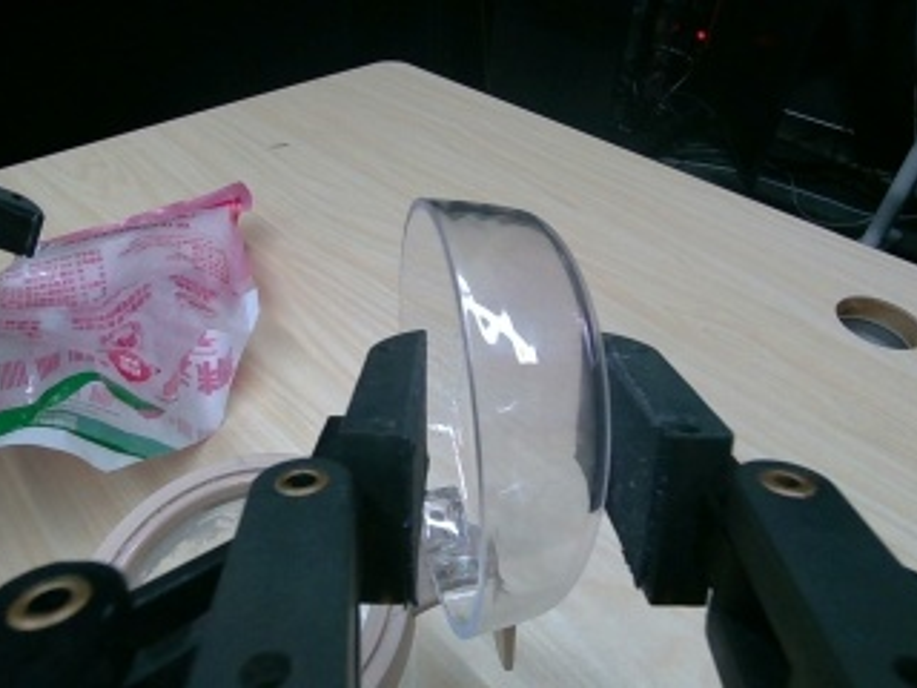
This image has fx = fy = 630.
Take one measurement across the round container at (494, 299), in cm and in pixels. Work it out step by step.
Physical span ≈ 6.6 cm
Edges: (490, 206), (530, 617)
Span in pixels = √((530 − 490)² + (617 − 206)²) = 413 px
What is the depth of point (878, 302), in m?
0.389
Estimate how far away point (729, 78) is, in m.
1.696
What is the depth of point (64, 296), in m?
0.292
